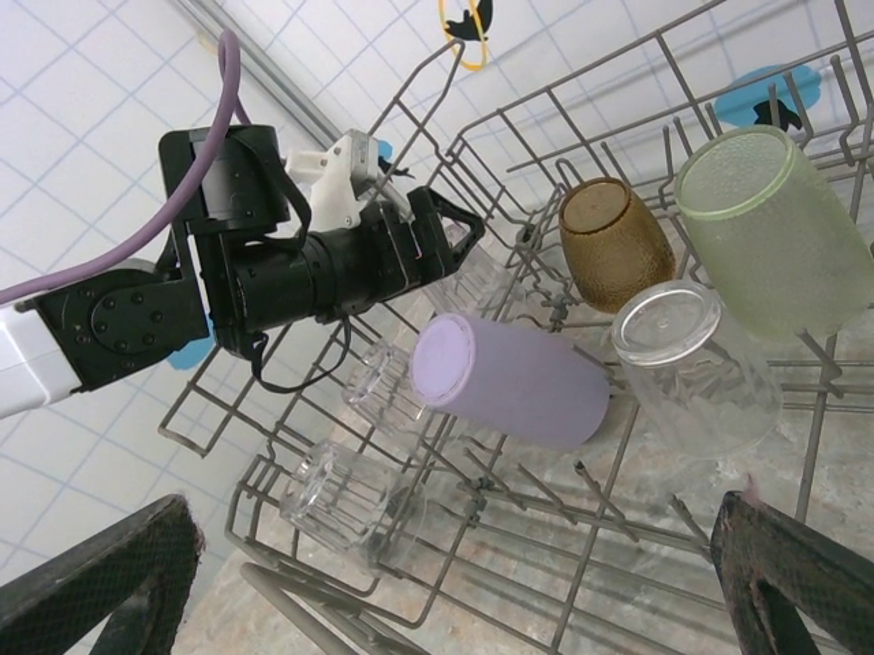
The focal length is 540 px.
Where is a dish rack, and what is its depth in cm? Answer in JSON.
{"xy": [548, 551], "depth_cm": 38.3}
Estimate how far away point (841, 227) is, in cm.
25.8
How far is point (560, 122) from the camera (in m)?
0.630
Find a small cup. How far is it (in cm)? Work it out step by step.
Pixel: (615, 242)
Opposite edges: (569, 265), (652, 215)
Apparent size = √((652 - 569)² + (265 - 215)²) = 97 px
Real size ≈ 6.7 cm
Distance = focal length · real size / apparent size = 540 · 6.7 / 97 = 37.3 cm
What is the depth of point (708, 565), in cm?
30.6
